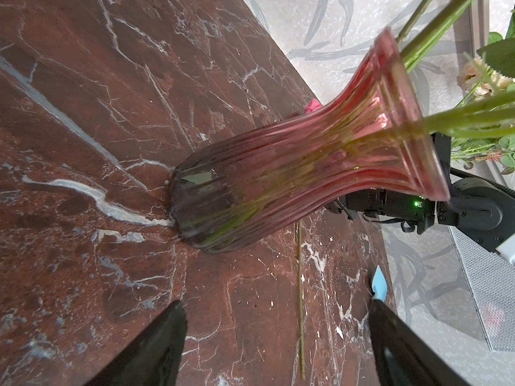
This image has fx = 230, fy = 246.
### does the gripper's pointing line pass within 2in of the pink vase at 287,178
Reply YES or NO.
YES.

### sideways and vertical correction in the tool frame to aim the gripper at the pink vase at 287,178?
Right by 0.3in / up by 0.8in.

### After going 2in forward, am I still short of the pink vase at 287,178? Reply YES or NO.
YES.

